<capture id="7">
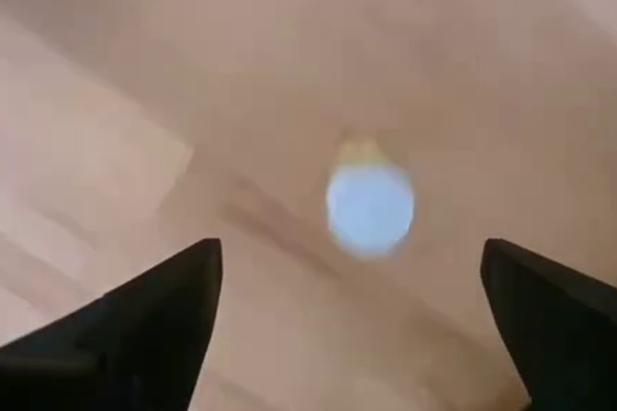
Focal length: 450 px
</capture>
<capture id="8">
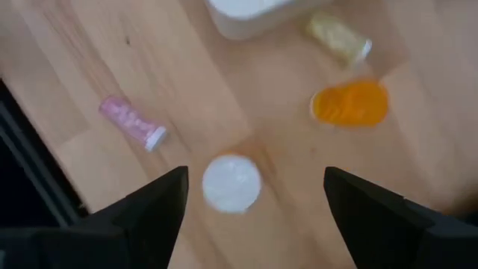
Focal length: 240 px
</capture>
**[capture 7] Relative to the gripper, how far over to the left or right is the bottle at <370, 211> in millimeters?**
right by 5

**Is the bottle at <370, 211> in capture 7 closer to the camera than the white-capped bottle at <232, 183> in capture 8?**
yes

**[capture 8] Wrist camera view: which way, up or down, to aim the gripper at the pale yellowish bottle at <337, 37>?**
up

